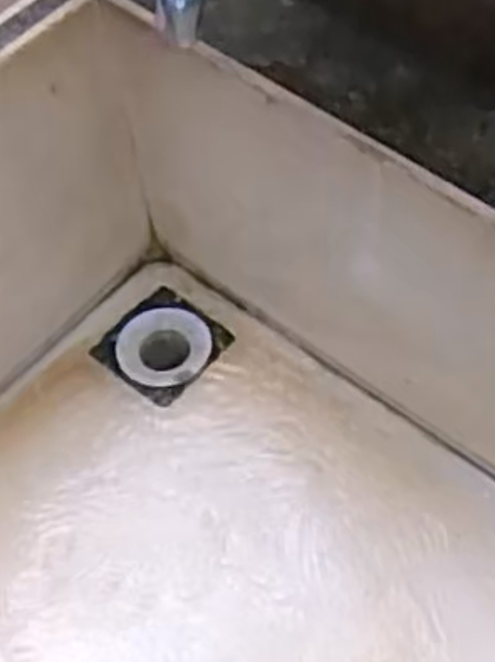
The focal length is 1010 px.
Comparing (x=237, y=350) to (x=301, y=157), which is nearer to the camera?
(x=301, y=157)

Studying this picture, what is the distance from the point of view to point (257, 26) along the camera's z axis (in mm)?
541

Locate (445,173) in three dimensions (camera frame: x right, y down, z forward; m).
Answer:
(0.092, -0.072, 0.471)

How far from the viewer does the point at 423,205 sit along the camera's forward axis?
47.7 cm

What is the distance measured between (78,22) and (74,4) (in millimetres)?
14

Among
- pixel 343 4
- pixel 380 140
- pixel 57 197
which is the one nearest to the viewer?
pixel 380 140

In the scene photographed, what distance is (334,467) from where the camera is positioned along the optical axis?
0.608m

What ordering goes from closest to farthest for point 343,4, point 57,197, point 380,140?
point 380,140
point 343,4
point 57,197

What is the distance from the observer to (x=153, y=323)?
690 millimetres

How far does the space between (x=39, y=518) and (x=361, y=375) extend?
212 millimetres

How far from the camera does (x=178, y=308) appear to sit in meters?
0.691

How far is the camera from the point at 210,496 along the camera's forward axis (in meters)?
0.608

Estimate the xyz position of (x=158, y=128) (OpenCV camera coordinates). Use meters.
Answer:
(-0.052, -0.120, 0.634)

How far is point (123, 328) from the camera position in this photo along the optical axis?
26.99 inches

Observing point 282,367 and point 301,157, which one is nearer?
point 301,157

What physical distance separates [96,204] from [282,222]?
0.423 ft

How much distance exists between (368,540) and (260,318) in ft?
0.567

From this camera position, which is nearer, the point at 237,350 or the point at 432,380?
the point at 432,380

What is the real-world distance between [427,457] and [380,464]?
0.029 metres

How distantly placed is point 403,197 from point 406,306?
0.282ft

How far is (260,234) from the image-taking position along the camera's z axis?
636 millimetres

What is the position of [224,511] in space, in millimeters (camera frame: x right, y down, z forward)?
(-14, 108, 602)

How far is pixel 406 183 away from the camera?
1.561ft
